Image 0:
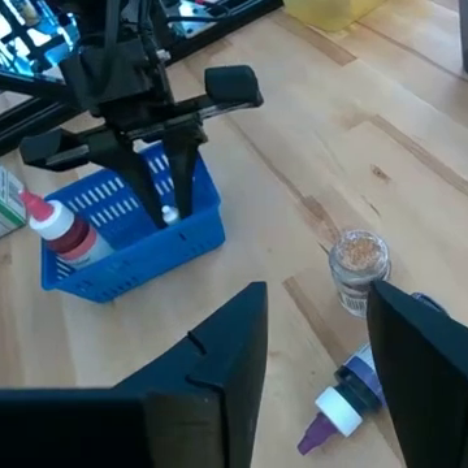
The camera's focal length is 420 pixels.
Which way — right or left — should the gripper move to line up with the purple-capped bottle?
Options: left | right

right

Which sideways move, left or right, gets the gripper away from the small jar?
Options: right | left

left

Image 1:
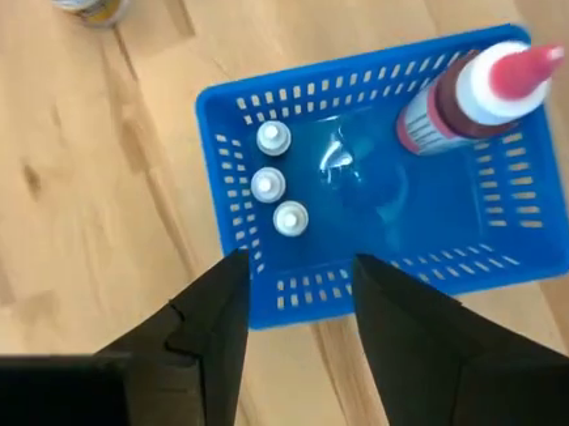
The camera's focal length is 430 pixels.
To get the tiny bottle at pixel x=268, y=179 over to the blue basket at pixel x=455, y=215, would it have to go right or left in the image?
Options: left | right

right

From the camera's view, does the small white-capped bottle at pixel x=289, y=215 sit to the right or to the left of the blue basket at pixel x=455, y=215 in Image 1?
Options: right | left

left

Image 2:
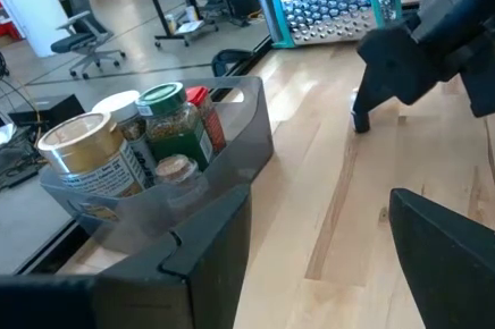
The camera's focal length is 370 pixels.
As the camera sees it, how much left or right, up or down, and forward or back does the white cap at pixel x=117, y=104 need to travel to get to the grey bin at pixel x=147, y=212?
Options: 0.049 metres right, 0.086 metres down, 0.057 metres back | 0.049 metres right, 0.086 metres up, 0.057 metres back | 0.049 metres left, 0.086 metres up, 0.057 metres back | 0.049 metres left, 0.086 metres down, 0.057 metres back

0.049 metres right, 0.086 metres down, 0.057 metres back

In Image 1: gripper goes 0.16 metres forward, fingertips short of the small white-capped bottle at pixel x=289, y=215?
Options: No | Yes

No

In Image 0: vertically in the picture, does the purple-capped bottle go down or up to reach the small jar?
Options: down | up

up

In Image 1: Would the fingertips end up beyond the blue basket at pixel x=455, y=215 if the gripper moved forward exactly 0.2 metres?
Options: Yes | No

Yes

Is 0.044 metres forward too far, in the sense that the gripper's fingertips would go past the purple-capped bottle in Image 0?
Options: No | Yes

No

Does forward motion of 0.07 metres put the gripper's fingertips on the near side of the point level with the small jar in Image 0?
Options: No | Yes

Yes

